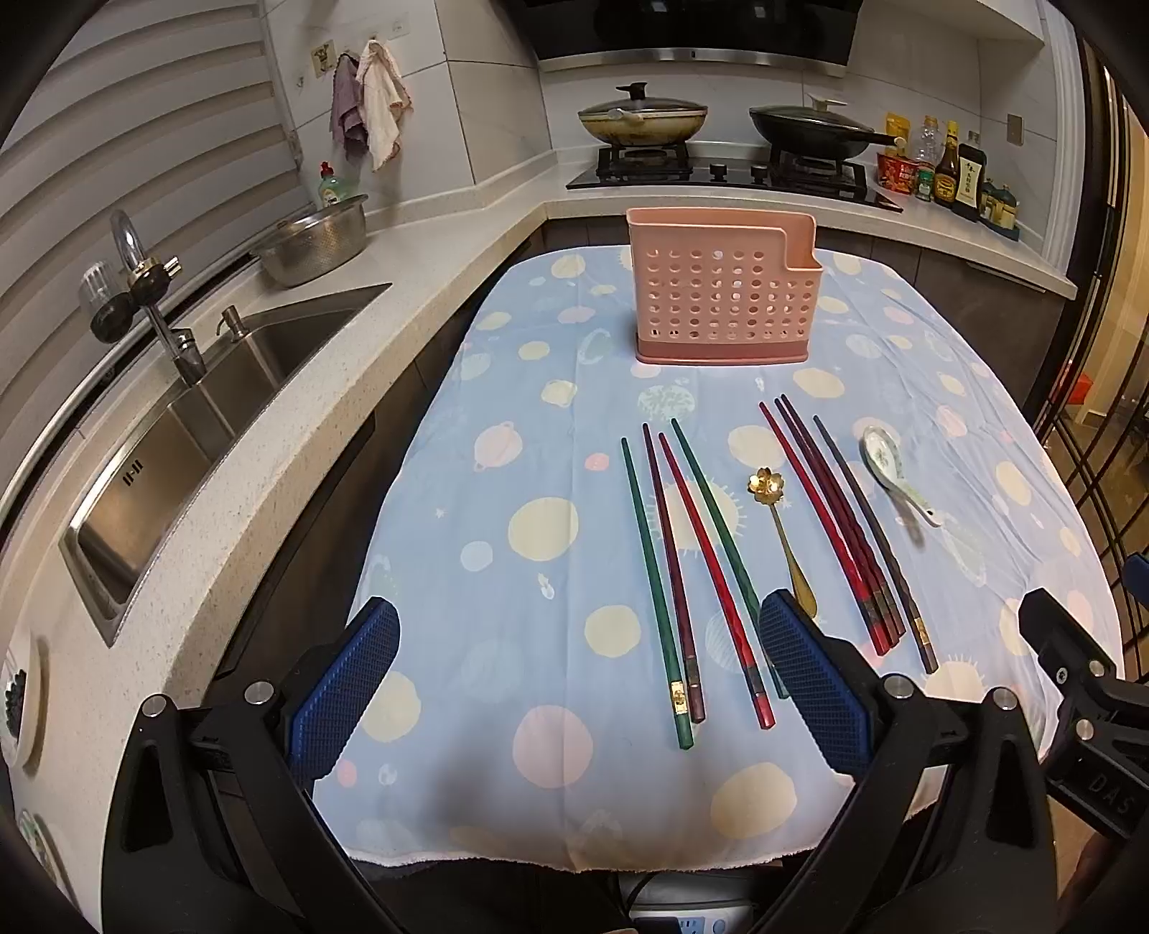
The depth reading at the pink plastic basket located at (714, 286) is 36 cm.
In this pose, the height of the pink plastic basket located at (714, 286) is 14 cm.
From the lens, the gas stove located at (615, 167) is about 89 cm away.
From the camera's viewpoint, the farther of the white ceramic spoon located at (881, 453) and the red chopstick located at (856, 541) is the white ceramic spoon.
